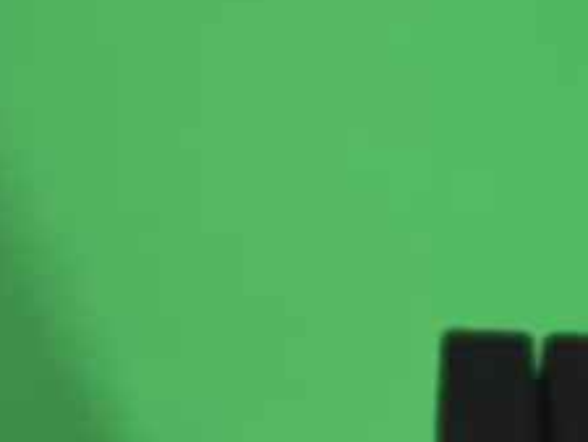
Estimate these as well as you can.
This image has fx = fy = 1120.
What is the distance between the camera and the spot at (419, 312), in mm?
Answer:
144
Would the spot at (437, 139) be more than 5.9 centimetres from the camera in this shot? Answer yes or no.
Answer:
Yes.
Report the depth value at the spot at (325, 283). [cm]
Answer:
14.3
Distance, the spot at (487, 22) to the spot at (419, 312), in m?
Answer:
0.038
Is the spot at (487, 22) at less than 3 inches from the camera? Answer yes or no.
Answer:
No.
